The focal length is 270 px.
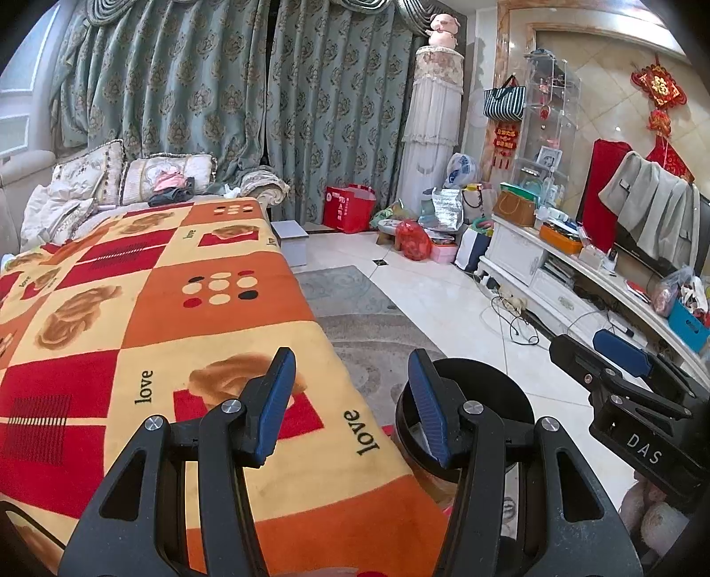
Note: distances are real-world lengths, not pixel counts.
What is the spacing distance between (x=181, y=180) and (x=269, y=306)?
3.967 feet

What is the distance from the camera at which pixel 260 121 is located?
5.331ft

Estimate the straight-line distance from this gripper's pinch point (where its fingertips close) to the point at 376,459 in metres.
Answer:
0.174

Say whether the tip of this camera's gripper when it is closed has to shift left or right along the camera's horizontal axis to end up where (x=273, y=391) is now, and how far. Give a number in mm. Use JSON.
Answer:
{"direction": "left", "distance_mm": 27}

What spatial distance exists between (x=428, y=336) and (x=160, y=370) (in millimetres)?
1104

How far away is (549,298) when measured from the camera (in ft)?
4.285

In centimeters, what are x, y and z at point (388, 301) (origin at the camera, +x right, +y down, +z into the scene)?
(19.0, 5.9, 141.1)

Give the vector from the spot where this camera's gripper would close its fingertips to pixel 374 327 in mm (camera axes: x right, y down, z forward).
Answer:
(100, 132, 1079)

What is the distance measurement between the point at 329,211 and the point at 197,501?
2.232m

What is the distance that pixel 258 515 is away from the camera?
0.556ft

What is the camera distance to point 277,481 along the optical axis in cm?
20.4

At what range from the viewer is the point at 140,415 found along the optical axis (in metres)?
0.221

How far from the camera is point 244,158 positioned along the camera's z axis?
5.332 feet

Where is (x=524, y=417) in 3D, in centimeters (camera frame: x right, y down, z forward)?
(25.5, 18.7, 31.2)

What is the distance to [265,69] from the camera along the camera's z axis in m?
1.446

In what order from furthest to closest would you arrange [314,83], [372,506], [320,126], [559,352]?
[320,126] → [314,83] → [372,506] → [559,352]

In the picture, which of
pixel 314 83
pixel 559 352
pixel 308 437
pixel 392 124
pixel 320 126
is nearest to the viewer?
pixel 559 352

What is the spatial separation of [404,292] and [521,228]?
0.826m

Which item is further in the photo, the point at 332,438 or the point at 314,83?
the point at 314,83

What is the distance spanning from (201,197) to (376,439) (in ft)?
4.845

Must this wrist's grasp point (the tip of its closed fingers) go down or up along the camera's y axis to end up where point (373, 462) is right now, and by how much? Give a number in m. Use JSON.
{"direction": "down", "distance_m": 0.137}

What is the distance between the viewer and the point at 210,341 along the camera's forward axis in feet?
1.141

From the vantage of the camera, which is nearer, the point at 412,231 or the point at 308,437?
the point at 308,437

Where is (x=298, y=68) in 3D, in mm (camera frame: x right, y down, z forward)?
(-402, -1670, 1532)

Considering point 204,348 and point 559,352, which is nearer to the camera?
point 559,352

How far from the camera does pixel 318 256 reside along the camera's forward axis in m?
1.780

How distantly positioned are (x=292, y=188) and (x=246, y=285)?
1.769m
